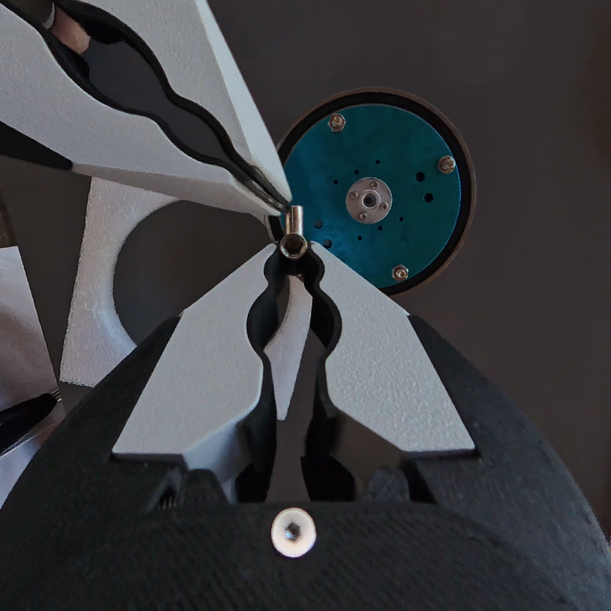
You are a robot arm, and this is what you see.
Input: How far away from the viewer does the point at (498, 427) sit?
(1) 4.0 centimeters (2) 12.7 centimeters (3) 22.7 centimeters (4) 7.1 centimeters
Output: (4) 7.1 centimeters
Input: State how much farther from the camera the point at (406, 18) is than the point at (110, 448).
(1) 9.4 centimeters (2) 17.6 centimeters
Output: (1) 9.4 centimeters
Input: How much more remote from the camera is the point at (542, 419) than the point at (573, 154)?
(1) 18.2 centimeters (2) 39.2 centimeters (3) 8.5 centimeters (4) 3.9 centimeters
Output: (4) 3.9 centimeters
Input: Could you figure out which of the point at (606, 285) and the point at (300, 181) is farther away?
(1) the point at (606, 285) (2) the point at (300, 181)
Output: (1) the point at (606, 285)
Input: What distance is there between the point at (300, 181) and the point at (498, 427)?
(1) 25.4 centimeters (2) 17.6 centimeters (3) 12.3 centimeters (4) 36.4 centimeters
Output: (3) 12.3 centimeters
